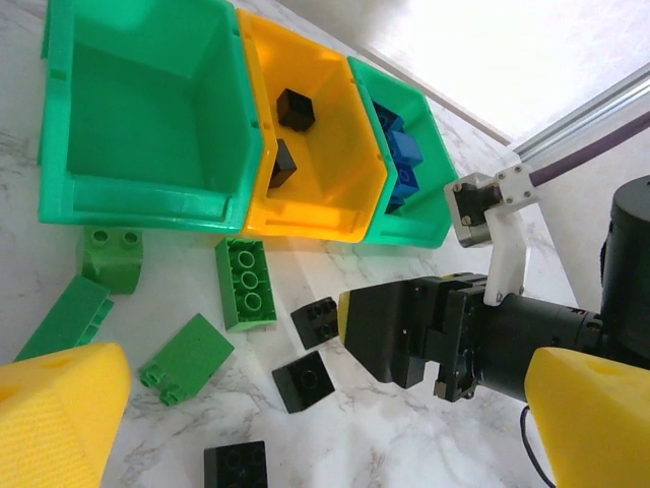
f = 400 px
**Would a student be correct in claiming the camera is closer to the long green brick @ (71, 324) than to the green lego @ (245, 282)?**
yes

**Reading the scene right to left like a line of text, which comes first, the green lego @ (245, 282) or the glossy square blue brick @ (404, 151)?**
the glossy square blue brick

**If we cropped this photo down to only its left half, would the long green brick @ (71, 324) still be in it?**
yes

**To stack the long green brick @ (71, 324) on top of the green lego @ (245, 282), which way across the picture must the long green brick @ (71, 324) be moved, right or left?**
right

